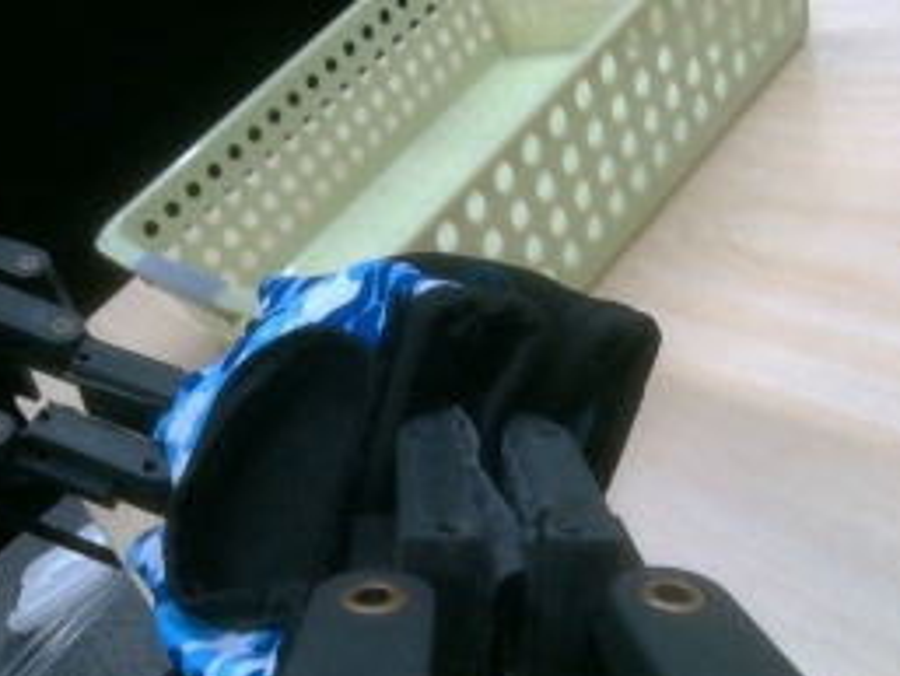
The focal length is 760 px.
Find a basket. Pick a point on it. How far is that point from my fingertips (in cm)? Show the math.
Where the fingertips would meet: at (464, 464), depth ≈ 11.2 cm
Basket: at (471, 127), depth ≈ 43.5 cm
Forward = object depth - fingertip depth = 43.5 - 11.2 = 32.3 cm
Right of the fingertips ≈ 2.9 cm
Down from the fingertips ≈ -17.4 cm
Straight-line distance = sqrt(forward^2 + right^2 + down^2) = sqrt(32.3^2 + 2.9^2 + (-17.4)^2) = 36.8 cm
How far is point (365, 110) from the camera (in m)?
0.434
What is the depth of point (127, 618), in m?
1.382
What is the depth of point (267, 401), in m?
0.117
